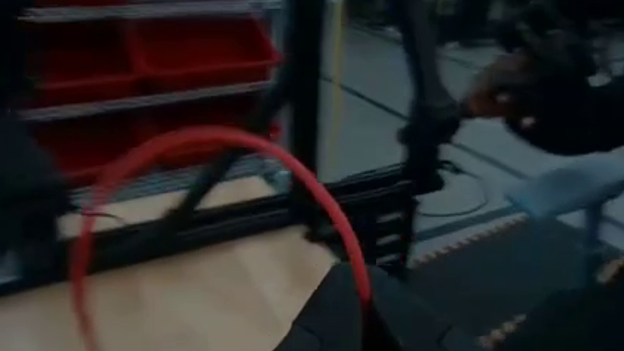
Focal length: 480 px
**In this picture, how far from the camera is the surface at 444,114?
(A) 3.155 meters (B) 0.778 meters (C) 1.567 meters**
B

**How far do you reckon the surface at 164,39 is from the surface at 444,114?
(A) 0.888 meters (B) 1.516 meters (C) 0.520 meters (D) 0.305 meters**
B

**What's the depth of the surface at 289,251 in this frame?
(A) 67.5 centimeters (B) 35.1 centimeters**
A

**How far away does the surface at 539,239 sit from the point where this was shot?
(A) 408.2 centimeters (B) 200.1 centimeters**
B

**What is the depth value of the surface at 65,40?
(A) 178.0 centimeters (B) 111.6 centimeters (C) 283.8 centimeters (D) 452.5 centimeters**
A

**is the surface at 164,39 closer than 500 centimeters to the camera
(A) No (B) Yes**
B

